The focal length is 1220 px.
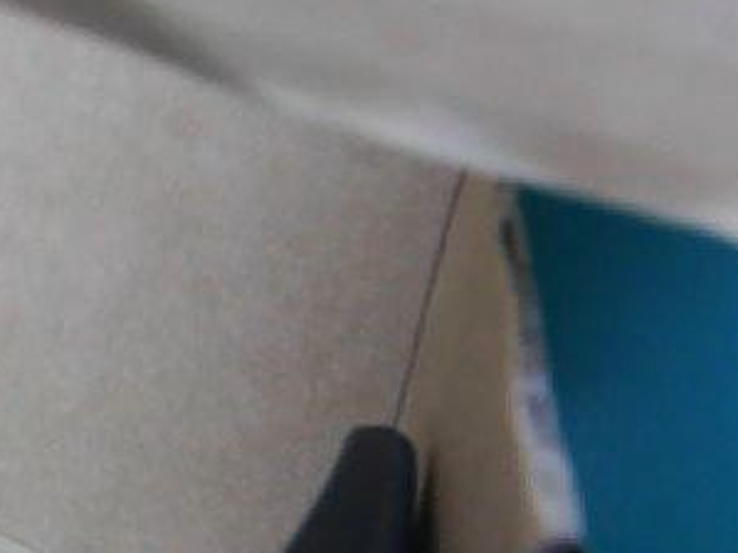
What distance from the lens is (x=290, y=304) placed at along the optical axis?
196mm

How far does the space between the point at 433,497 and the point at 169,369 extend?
10.2 centimetres

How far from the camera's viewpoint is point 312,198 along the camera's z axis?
192 millimetres

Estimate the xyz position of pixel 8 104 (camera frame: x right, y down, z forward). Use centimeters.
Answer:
(-5.7, -2.7, 19.5)

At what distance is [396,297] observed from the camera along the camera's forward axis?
0.631 feet

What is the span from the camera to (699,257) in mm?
176

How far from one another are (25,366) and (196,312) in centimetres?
3.1

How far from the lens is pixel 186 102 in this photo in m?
0.191

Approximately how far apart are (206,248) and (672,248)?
7.3 centimetres

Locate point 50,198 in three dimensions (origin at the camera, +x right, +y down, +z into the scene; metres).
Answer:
(-0.051, -0.013, 0.198)

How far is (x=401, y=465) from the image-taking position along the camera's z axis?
11.0 cm

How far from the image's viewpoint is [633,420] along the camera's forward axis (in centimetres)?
18.3

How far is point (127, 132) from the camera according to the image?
0.193 metres

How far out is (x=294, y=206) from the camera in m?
0.192

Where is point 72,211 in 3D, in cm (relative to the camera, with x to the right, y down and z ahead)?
(-4.7, -1.1, 19.8)

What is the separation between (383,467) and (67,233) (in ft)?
0.345
